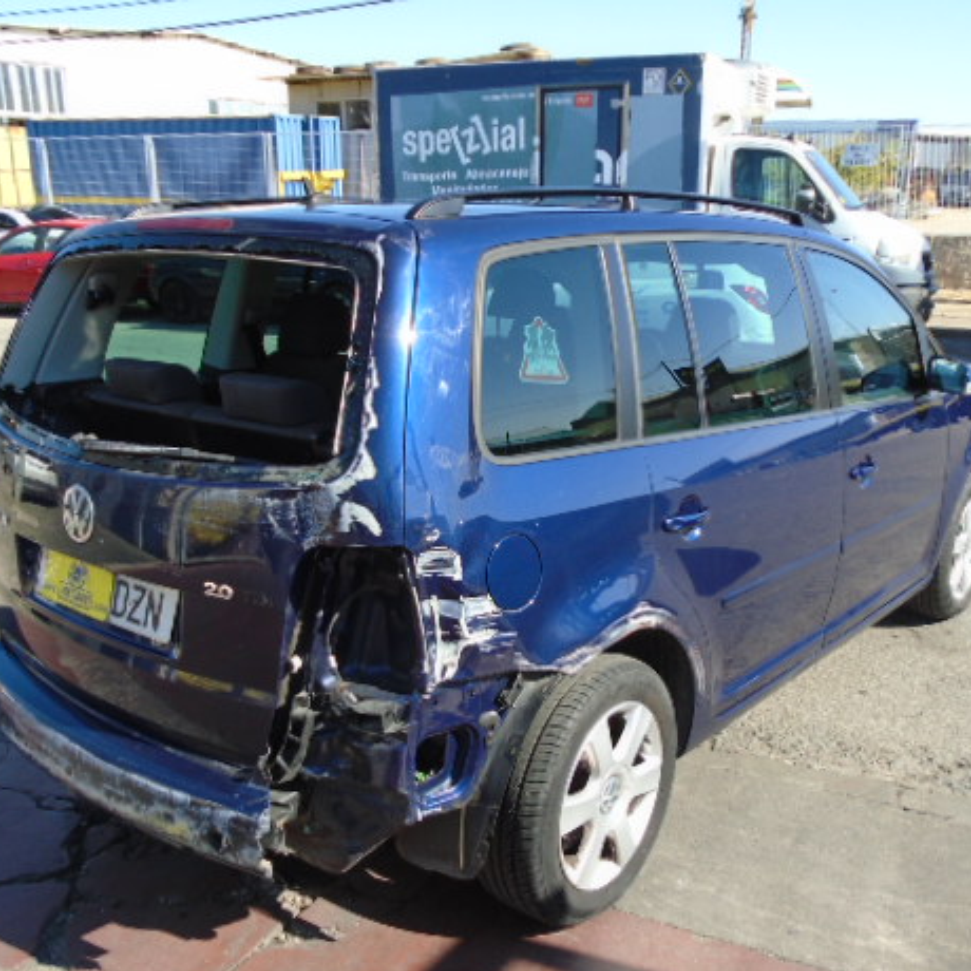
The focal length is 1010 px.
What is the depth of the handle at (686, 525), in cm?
224.1
